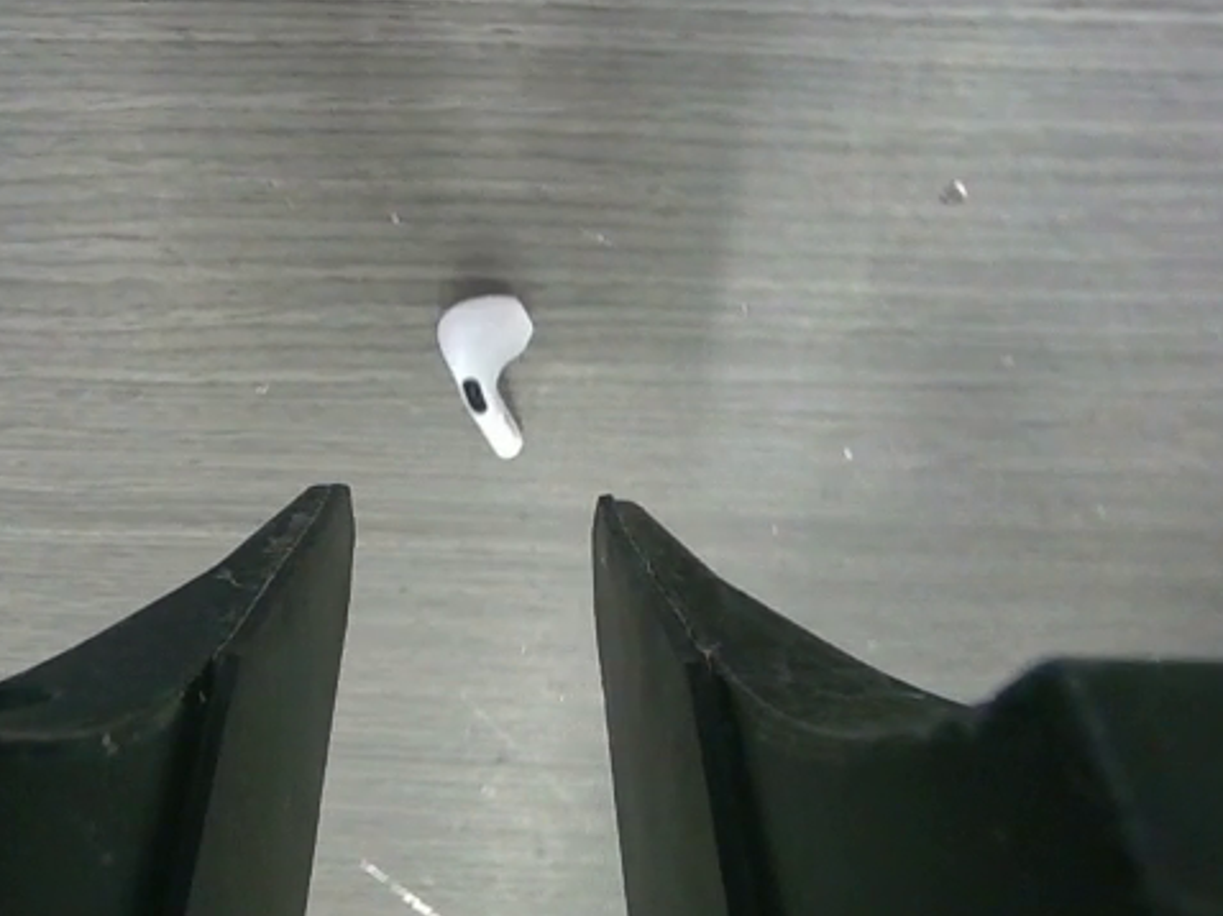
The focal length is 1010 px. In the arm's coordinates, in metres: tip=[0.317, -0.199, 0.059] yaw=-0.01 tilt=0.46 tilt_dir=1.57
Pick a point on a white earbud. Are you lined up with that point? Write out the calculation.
White earbud: pixel (484, 331)
Where the gripper would land: (469, 422)
Gap right in the image ≈ 0.003 m
Gap up in the image ≈ 0.017 m
Image right, in the arm's axes = (cos(yaw), sin(yaw)) = (cos(-0.01), sin(-0.01)) = (1.000, -0.010)
Image up, in the arm's axes = (-sin(yaw), cos(yaw)) = (0.010, 1.000)
Move = gap right × image right + gap up × image up = 0.003 × (1.000, -0.010) + 0.017 × (0.010, 1.000) = (0.003, 0.017) m
Goal = tip + move = (0.317, -0.199) + (0.003, 0.017) = (0.320, -0.182) m
Distance to move = √(0.003² + 0.017²) = 0.017 m
Lined up (within 0.02 m)? 0.017 < 0.02, so yes
